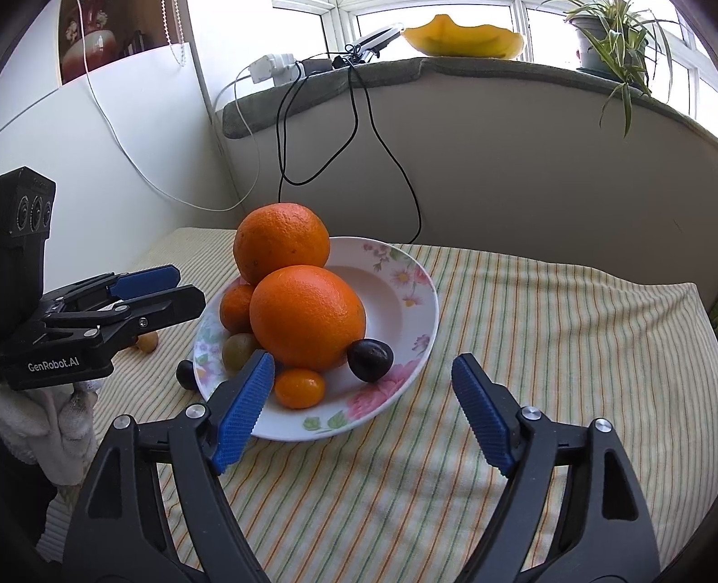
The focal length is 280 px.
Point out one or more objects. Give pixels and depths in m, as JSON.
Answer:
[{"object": "kumquat", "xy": [299, 388], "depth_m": 0.145}, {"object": "striped cloth", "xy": [540, 359], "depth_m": 0.156}, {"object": "dark plum", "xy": [370, 359], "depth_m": 0.142}, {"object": "flowered plate", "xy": [398, 304], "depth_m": 0.195}, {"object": "small orange fruit", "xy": [147, 343], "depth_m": 0.222}]

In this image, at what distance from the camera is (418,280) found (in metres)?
0.193

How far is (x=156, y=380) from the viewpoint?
19.9cm

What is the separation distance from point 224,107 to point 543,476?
0.665 metres

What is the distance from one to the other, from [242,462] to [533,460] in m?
0.161

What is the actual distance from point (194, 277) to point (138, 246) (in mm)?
235

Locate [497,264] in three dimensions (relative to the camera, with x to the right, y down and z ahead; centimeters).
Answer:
(12.5, -2.4, 23.0)

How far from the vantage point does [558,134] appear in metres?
0.260

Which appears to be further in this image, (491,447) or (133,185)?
(133,185)

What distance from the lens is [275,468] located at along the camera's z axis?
0.453 feet

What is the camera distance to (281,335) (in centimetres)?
14.9

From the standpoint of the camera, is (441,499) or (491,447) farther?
(441,499)

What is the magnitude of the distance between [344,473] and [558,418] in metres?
0.131

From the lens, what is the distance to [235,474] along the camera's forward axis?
134 millimetres

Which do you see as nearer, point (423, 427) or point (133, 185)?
point (423, 427)

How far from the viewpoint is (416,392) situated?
164 mm

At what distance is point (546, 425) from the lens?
0.061 m

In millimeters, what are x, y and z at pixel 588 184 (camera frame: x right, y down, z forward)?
(335, -153, 281)
